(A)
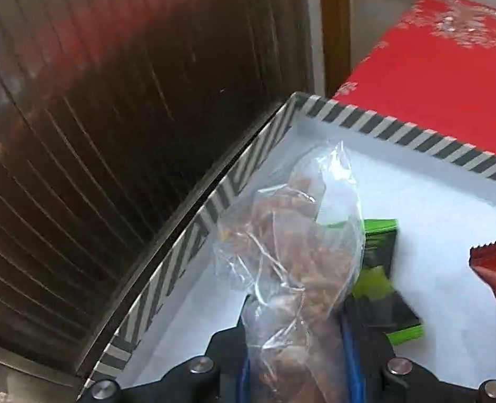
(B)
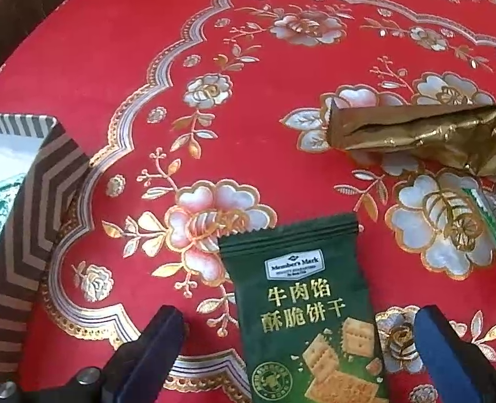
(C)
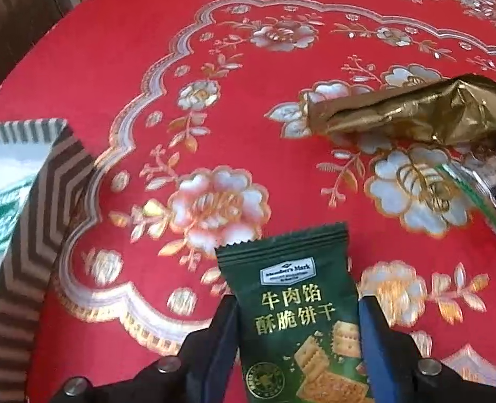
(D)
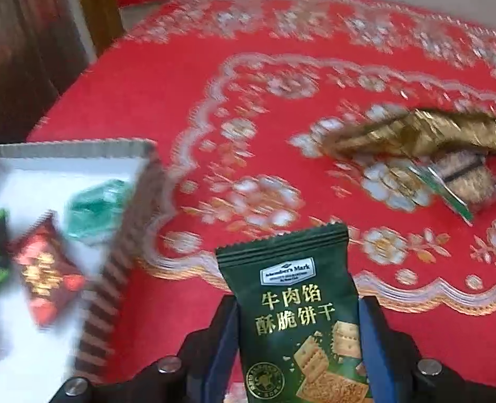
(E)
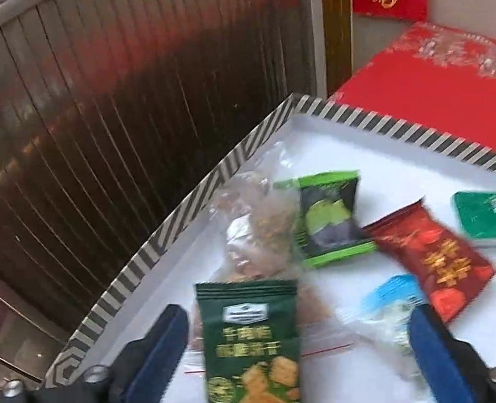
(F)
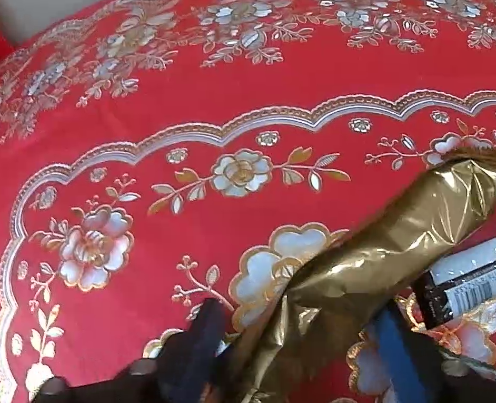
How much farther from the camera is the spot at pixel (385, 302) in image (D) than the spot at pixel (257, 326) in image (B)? 7 cm
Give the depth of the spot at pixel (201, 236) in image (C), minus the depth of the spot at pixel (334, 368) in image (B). 5 cm
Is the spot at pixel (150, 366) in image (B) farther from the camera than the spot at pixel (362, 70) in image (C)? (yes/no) no
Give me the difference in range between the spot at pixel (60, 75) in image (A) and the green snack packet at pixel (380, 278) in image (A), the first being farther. 12 cm
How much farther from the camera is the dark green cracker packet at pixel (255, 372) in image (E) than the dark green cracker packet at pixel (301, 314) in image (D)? 3 cm
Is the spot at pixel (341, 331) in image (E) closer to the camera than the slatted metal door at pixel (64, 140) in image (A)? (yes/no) yes
